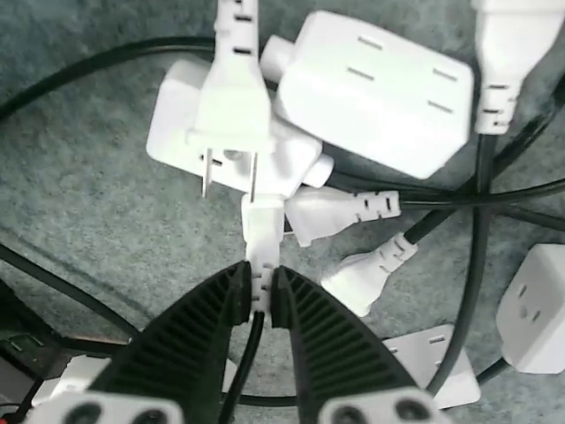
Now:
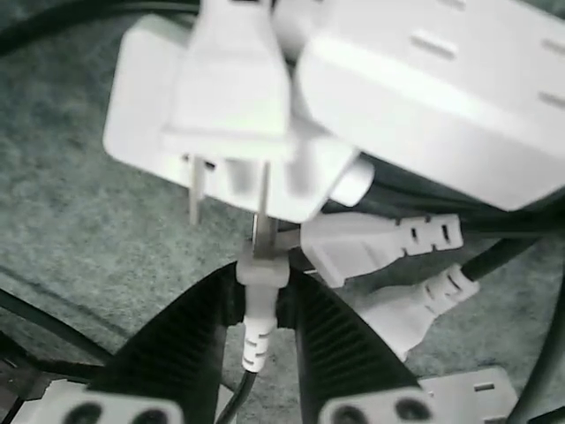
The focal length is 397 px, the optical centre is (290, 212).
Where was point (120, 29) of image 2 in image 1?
[156, 61]
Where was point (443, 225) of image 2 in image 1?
[387, 198]
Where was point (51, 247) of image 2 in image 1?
[86, 230]
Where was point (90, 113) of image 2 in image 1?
[129, 121]
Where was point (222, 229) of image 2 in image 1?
[225, 211]
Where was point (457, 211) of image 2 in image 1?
[396, 189]
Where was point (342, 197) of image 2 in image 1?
[313, 181]
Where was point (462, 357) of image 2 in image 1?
[417, 317]
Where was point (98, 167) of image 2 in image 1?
[131, 162]
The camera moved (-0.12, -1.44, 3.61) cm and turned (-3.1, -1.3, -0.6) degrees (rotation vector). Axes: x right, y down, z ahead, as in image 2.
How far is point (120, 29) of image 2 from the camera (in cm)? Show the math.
Match in image 1: (156, 61)
Lens distortion: small
With the camera's turn undone = (156, 61) rotated by (3.1, 1.3, 0.6) degrees = (165, 36)
Parallax in x = 165 - 120 = 45 px
Pixels from centre = 165 - 290 = -125 px
Depth = (focal length * move right - pixels from centre * move ahead) / parallax = (397 * (-0.12) - (-125) * 3.61) / 45 = (-47.64 - (-451.25)) / 45 = 403.61 / 45 = 9.0 cm
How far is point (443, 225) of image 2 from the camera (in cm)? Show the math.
Match in image 1: (387, 198)
Lens distortion: small
With the camera's turn undone = (387, 198) rotated by (3.1, 1.3, 0.6) degrees = (397, 177)
Parallax in y = 177 - 225 = -48 px
Pixels from centre = 177 - 212 = -35 px
Depth = (focal length * move down - pixels from centre * move ahead) / parallax = (397 * (-1.44) - (-35) * 3.61) / (-48) = (-571.68 - (-126.35)) / (-48) = -445.33 / (-48) = 9.3 cm
